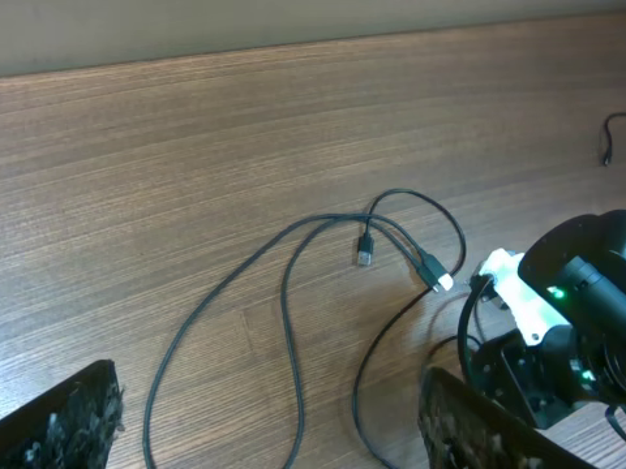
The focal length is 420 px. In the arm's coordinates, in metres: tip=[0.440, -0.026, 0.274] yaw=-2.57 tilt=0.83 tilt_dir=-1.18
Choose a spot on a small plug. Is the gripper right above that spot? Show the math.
Small plug: at (367, 241)
Going straight down, the gripper lands at: (208, 389)
Error right in the picture ≈ 0.151 m
Error up in the picture ≈ 0.144 m
Picture right, in the arm's axes = (cos(yaw), sin(yaw)) = (cos(-2.57), sin(-2.57)) = (-0.841, -0.541)
Picture up, in the arm's axes = (-sin(yaw), cos(yaw)) = (0.541, -0.841)
Move = error right × picture right + error up × picture up = 0.151 × (-0.841, -0.541) + 0.144 × (0.541, -0.841) = (-0.049, -0.203) m
New position = tip + move = (0.440, -0.026) + (-0.049, -0.203) = (0.391, -0.229) m
Length of the move = √((-0.049)² + (-0.203)²) = 0.209 m
Lined up (within 0.02 m)? 0.209 ≥ 0.02, so no
